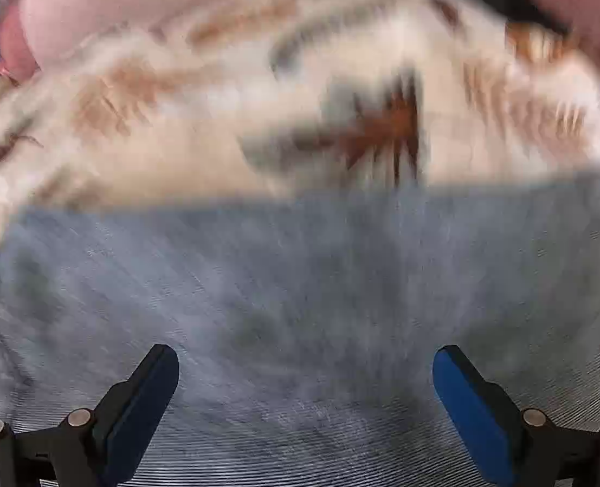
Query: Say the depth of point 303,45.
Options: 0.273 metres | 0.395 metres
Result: 0.273 metres
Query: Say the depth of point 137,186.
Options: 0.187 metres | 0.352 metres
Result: 0.187 metres
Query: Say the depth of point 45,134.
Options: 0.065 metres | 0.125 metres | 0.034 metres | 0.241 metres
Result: 0.241 metres
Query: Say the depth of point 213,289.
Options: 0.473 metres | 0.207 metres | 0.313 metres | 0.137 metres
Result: 0.137 metres
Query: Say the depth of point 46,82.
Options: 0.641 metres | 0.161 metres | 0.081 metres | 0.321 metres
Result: 0.321 metres
